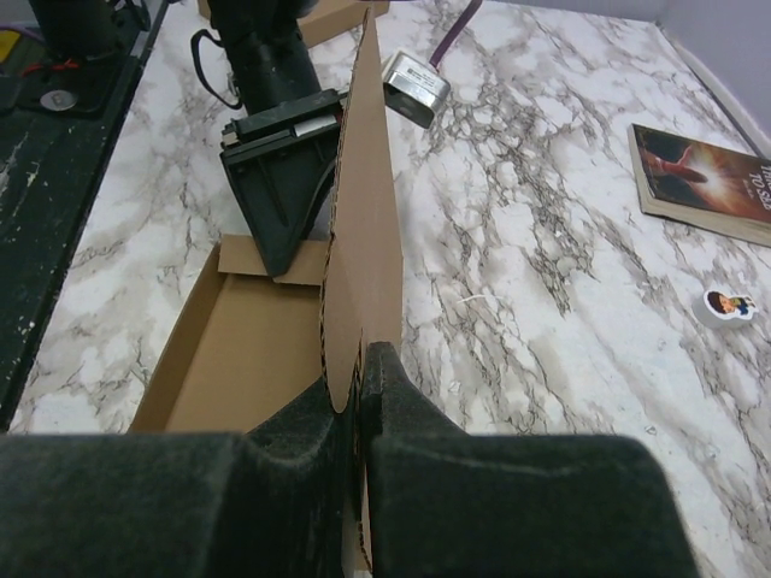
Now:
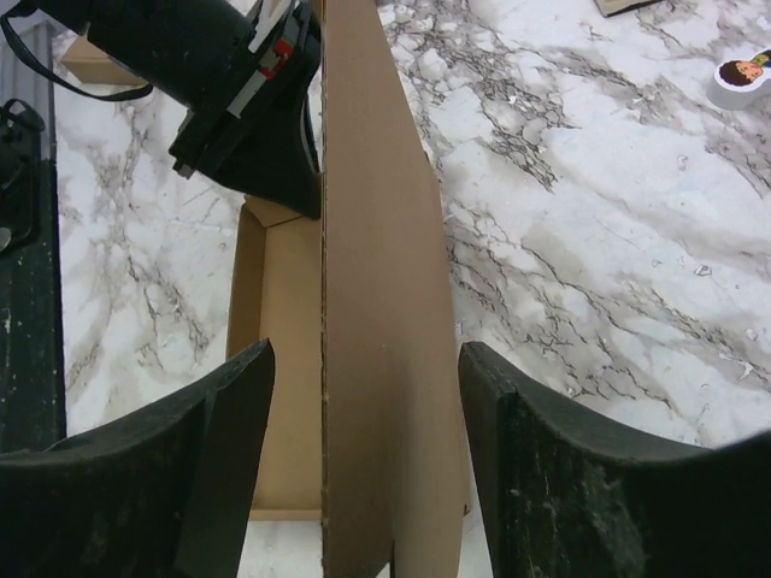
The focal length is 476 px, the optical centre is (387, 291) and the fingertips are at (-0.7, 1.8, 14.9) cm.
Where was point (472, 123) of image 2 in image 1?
[522, 235]
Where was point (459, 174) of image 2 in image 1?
[499, 267]
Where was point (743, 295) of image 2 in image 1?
[673, 461]
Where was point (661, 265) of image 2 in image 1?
[624, 411]
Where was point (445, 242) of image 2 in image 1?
[469, 313]
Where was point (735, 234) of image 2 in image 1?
[680, 414]
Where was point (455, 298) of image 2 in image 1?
[463, 361]
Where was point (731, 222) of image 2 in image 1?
[680, 404]
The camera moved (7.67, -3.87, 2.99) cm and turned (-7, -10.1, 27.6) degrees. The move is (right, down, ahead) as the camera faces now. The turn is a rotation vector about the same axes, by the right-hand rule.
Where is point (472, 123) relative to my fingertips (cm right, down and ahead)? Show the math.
Same point in image 1: (522, 235)
Lens distortion: small
Corrected for the turn = (522, 235) rotated by (7, 10.1, -27.6) degrees = (560, 88)
Shift in x = 560 - 472 = 88 px
Pixels from centre = 560 - 387 = 173 px
Depth = (focal length × move right - pixels from centre × move ahead) / shift = (476 × 7.67 - 173 × 2.99) / 88 = (3650.92 - 517.27) / 88 = 3133.65 / 88 = 35.6 cm
Right of the camera = (x - centre x) × depth / focal length = (472 - 387) × 35.6 / 476 = 6.4 cm
Down from the camera = (y - centre y) × depth / focal length = (123 - 291) × 35.6 / 476 = -12.6 cm
Offset = (right, down, depth) - fingertips = (6.4, -12.6, 35.6) - (-0.7, 1.8, 14.9) = (7.1, -14.4, 20.7) cm
Between the fingers? no
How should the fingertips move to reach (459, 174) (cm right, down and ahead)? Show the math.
Same point in image 1: (499, 267)
Lens distortion: small
Corrected for the turn = (499, 267) rotated by (7, 10.1, -27.6) degrees = (552, 133)
Shift in x = 552 - 459 = 93 px
Pixels from centre = 552 - 387 = 165 px
Depth = (focal length × move right - pixels from centre × move ahead) / shift = (476 × 7.67 - 165 × 2.99) / 93 = (3650.92 - 493.35) / 93 = 3157.57 / 93 = 34.0 cm
Right of the camera = (x - centre x) × depth / focal length = (459 - 387) × 34.0 / 476 = 5.1 cm
Down from the camera = (y - centre y) × depth / focal length = (174 - 291) × 34.0 / 476 = -8.4 cm
Offset = (right, down, depth) - fingertips = (5.1, -8.4, 34.0) - (-0.7, 1.8, 14.9) = (5.8, -10.2, 19.1) cm
Between the fingers? no
